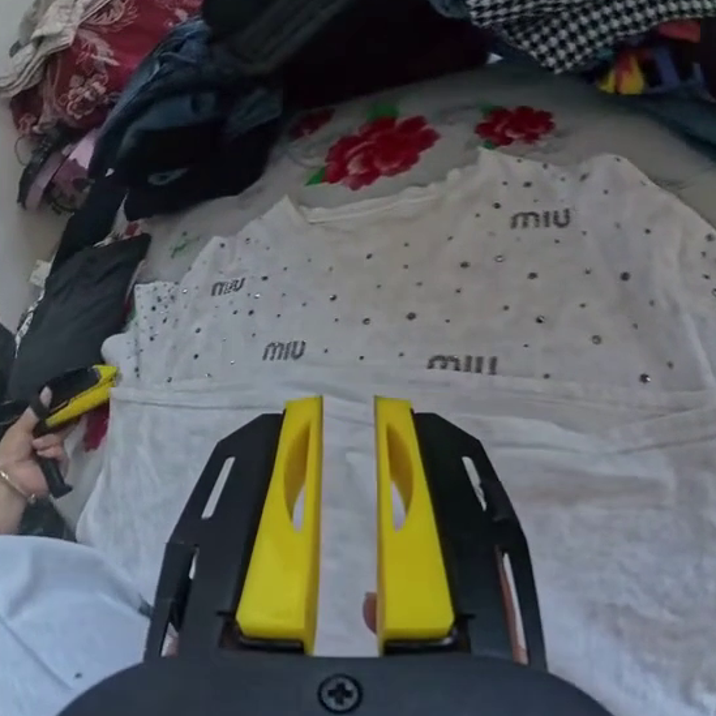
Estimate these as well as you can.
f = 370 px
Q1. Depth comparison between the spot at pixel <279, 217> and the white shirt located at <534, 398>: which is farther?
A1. spot at pixel <279, 217>

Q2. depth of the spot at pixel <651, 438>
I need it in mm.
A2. 177

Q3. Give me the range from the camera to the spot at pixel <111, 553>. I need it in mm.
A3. 309

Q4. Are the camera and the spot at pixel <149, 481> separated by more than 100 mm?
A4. yes

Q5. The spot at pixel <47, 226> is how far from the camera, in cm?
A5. 97.6

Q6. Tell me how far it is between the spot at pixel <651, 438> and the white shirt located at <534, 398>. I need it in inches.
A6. 3.1

